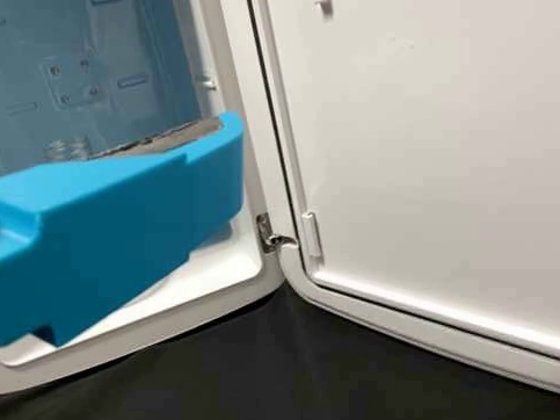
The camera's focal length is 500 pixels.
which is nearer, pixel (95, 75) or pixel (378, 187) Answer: pixel (378, 187)
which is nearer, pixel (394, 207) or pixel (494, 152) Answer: pixel (494, 152)
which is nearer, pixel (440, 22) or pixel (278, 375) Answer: pixel (440, 22)
